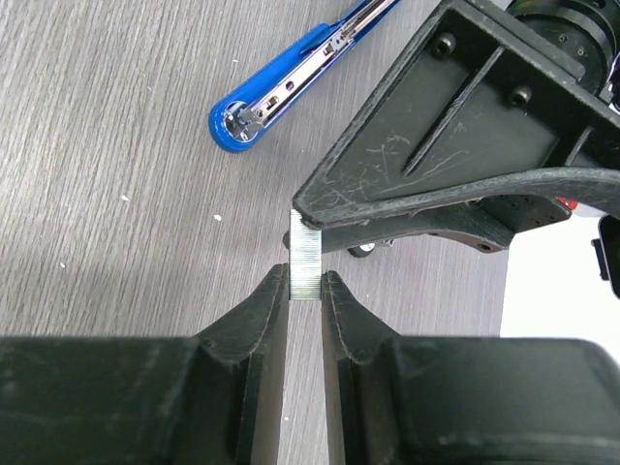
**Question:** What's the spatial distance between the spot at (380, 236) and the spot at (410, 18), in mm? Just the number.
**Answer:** 337

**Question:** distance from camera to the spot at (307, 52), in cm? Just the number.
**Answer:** 29.7

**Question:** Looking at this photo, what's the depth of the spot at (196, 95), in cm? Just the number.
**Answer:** 25.3

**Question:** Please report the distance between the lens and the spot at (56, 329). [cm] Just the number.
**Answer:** 20.1

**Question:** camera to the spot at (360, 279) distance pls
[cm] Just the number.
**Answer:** 36.4

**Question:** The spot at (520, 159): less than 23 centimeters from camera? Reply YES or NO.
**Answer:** YES

